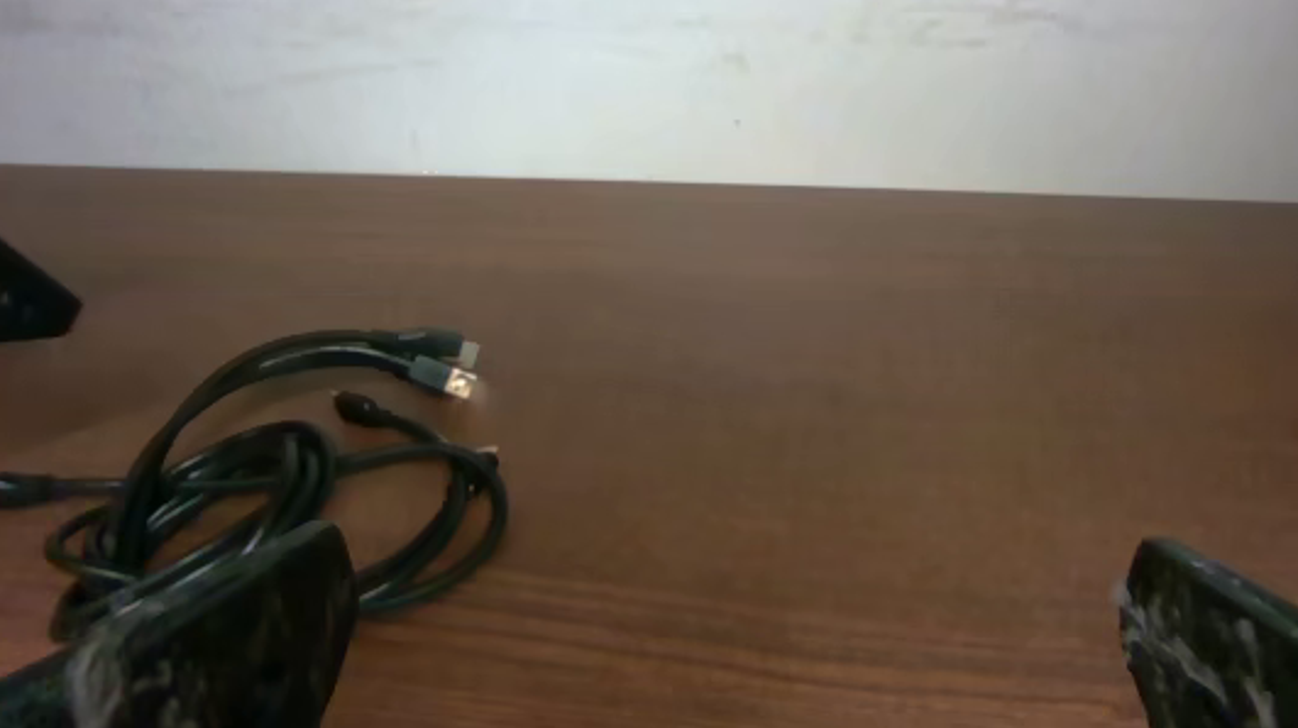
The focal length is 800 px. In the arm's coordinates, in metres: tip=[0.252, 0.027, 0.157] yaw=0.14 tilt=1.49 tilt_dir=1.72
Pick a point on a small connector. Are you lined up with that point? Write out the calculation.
Small connector: pixel (438, 377)
Going straight down, the gripper lands: below the picture
Gap right in the picture ≈ -0.156 m
Gap up in the picture ≈ 0.251 m
Picture right, in the arm's axes = (cos(yaw), sin(yaw)) = (cos(0.14), sin(0.14)) = (0.990, 0.140)
Picture up, in the arm's axes = (-sin(yaw), cos(yaw)) = (-0.140, 0.990)
Move = gap right · picture right + gap up · picture up = -0.156 · (0.990, 0.140) + 0.251 · (-0.140, 0.990) = (-0.190, 0.227) m
Goal = tip + move = (0.252, 0.027) + (-0.190, 0.227) = (0.062, 0.254) m
Distance to move = √((-0.190)² + 0.227²) = 0.296 m
Lined up (within 0.02 m)? 0.296 ≥ 0.02, so no
